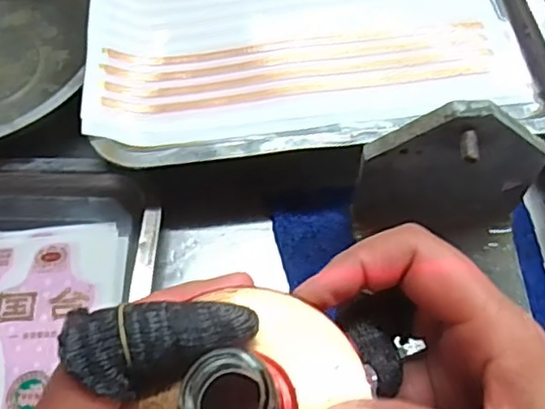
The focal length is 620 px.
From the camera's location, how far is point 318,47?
417mm

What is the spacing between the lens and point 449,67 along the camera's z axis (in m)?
0.40

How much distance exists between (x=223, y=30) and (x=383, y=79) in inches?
4.61

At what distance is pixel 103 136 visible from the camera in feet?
1.21

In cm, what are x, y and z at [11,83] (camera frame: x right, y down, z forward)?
(-19.3, -9.0, 45.8)

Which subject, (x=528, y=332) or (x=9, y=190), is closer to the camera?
(x=528, y=332)

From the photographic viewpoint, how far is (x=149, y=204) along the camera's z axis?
39.7 centimetres

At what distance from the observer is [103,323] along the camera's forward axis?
183 millimetres

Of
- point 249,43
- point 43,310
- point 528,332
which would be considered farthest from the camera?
point 249,43

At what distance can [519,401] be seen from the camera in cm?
18.7

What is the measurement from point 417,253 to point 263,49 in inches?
10.09

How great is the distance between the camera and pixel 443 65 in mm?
405

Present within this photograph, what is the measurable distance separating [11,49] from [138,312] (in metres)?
0.36

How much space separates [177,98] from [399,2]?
176 millimetres

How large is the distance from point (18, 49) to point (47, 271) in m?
0.19

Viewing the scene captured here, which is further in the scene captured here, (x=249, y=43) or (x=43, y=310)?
(x=249, y=43)

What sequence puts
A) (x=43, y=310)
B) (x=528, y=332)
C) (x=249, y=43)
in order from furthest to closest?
(x=249, y=43) > (x=43, y=310) > (x=528, y=332)

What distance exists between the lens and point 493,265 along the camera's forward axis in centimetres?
38.0

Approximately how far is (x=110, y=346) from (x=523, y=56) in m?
0.34

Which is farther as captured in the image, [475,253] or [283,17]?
[283,17]

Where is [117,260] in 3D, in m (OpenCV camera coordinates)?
(-0.097, 0.035, 0.393)

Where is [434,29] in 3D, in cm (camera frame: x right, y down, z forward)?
(11.3, -12.1, 41.8)

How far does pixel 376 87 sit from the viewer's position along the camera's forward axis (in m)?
0.40
